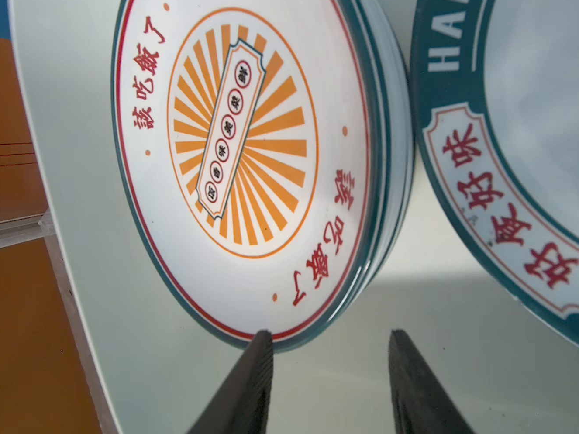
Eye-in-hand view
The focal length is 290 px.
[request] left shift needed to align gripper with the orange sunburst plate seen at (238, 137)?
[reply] yep
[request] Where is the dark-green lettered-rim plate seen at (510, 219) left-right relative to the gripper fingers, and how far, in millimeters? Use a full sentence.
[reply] Relative to the jaws, the side-to-side position of the dark-green lettered-rim plate seen at (510, 219) is 66 millimeters right.
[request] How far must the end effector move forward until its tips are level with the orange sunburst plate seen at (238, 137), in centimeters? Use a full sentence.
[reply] For the fingertips to be even with the orange sunburst plate seen at (238, 137), the arm must advance 8.7 centimeters.
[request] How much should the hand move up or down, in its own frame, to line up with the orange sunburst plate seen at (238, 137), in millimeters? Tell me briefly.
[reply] Move 35 millimeters up.
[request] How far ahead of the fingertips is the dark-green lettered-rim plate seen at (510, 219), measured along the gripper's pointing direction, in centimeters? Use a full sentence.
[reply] In the gripper's forward direction, the gap from the tips to the dark-green lettered-rim plate seen at (510, 219) measures 2.6 centimeters.
